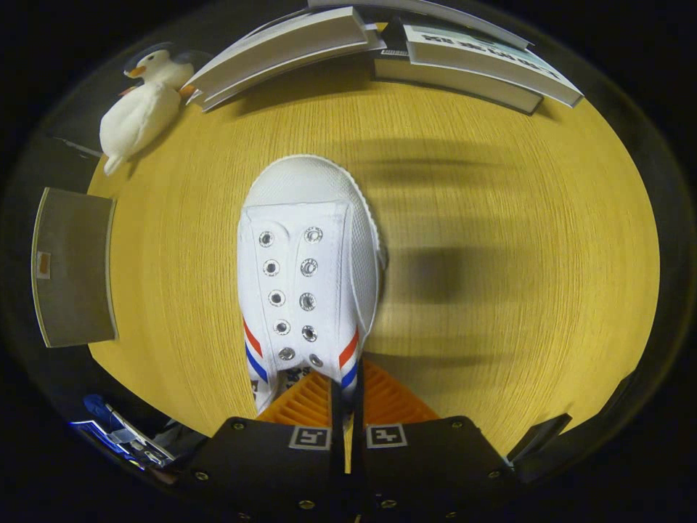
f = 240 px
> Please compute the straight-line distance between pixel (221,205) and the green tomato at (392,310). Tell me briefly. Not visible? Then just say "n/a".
n/a
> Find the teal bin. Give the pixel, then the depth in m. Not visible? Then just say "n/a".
n/a
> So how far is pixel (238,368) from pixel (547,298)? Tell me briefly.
Just about 0.267 m.
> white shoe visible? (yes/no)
Yes.
